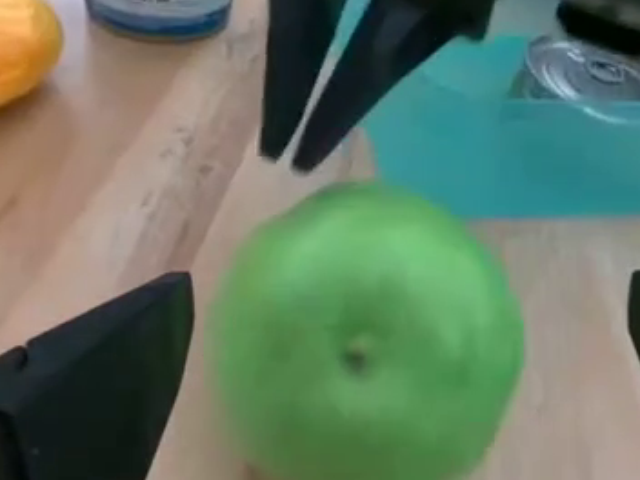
pointing at the apple located at (364, 342): required horizontal and vertical move
In inches, please.

0.3 in to the left and 0.6 in down.

how far till the fingertips are even with the apple located at (364, 342)
In inches, please.

0.3 in.

